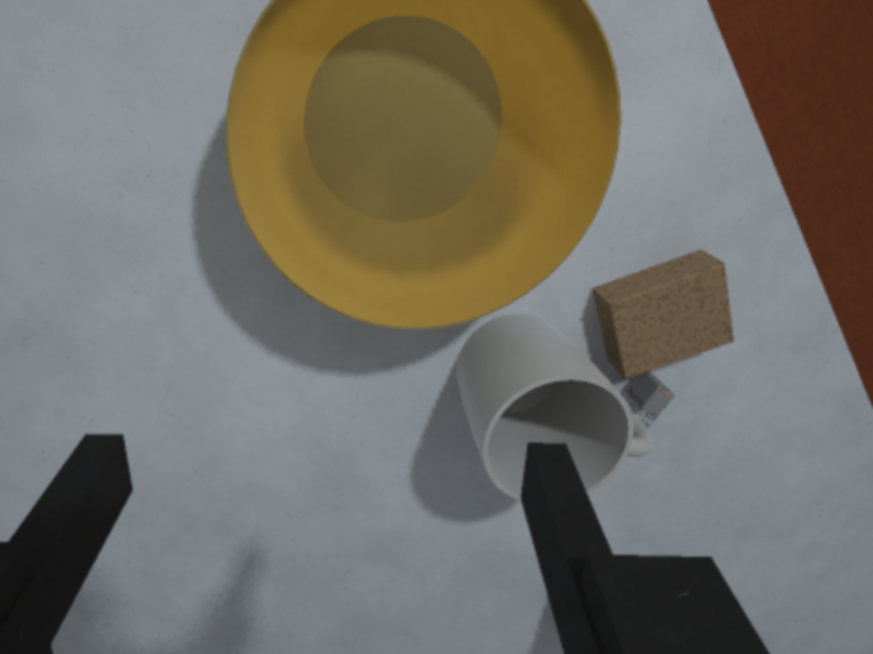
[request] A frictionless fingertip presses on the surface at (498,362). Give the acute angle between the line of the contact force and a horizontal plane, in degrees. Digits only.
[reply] 2
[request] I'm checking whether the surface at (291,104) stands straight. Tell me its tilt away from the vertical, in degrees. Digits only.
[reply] 47
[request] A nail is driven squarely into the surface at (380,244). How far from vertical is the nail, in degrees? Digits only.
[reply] 47
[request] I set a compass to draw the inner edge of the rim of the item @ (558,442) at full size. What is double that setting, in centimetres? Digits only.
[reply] 6.6
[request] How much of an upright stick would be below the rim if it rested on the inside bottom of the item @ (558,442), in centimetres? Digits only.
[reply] 7.3
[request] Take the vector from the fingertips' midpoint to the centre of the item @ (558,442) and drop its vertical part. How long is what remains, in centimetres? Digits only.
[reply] 14.6
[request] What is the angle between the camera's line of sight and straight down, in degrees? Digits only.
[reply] 27
